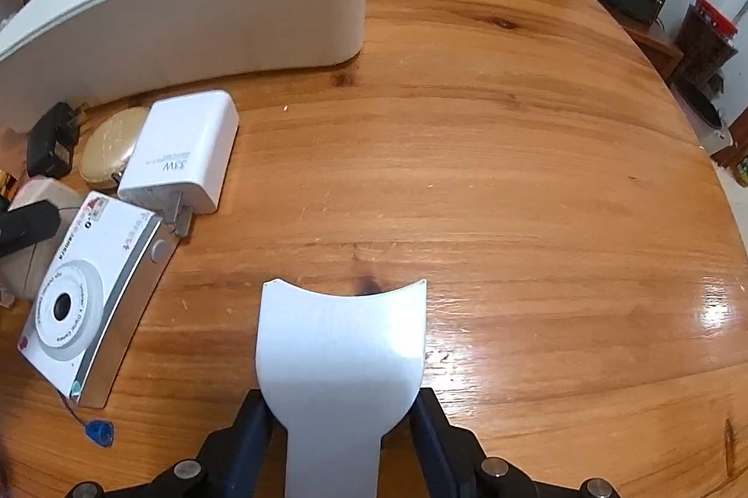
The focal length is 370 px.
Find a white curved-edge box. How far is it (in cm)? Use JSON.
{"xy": [101, 37], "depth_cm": 12.4}
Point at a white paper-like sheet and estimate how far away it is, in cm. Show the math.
Location: (341, 365)
Edges: (270, 409), (408, 410)
Size in the image = √((408 − 270)² + (410 − 409)²) = 138 px
True size ≈ 4.0 cm
Depth = focal length × true size / size in the image = 370 × 4.0 / 138 = 10.7 cm
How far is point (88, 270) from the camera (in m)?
0.112
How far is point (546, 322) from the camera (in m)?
0.118
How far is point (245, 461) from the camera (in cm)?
8.4
